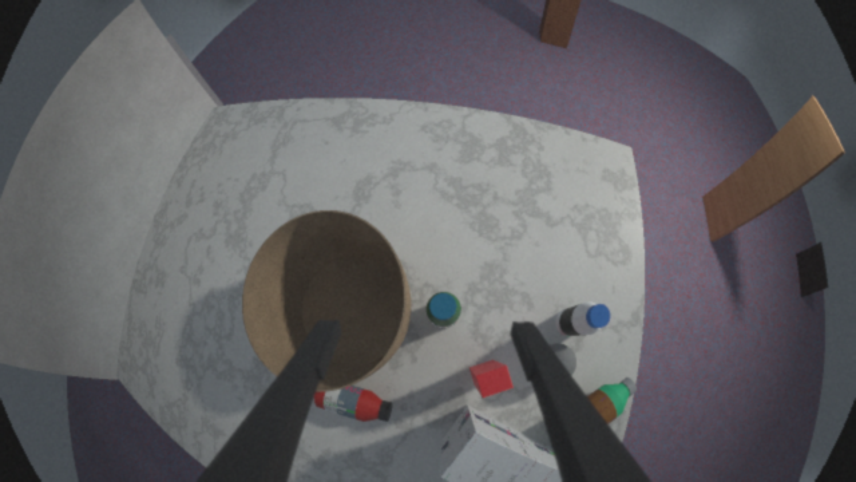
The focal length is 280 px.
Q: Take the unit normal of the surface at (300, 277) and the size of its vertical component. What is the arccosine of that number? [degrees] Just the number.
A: 77
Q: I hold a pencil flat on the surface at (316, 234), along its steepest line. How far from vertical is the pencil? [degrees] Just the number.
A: 5
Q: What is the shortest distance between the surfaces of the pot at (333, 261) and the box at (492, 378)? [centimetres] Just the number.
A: 9.2
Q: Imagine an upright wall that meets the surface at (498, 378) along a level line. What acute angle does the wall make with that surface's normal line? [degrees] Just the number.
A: 1
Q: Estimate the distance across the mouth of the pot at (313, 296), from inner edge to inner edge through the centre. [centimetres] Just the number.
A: 20.5
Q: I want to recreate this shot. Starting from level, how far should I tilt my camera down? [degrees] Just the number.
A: 70
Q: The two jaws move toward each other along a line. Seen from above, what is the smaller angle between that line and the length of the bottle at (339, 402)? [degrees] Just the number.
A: 10
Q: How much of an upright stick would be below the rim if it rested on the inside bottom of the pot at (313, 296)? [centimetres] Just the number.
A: 13.2
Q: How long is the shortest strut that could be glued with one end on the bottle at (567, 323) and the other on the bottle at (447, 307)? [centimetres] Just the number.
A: 15.0
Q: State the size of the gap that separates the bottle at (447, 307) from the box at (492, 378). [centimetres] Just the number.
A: 6.6
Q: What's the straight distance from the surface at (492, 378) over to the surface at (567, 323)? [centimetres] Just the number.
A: 14.1
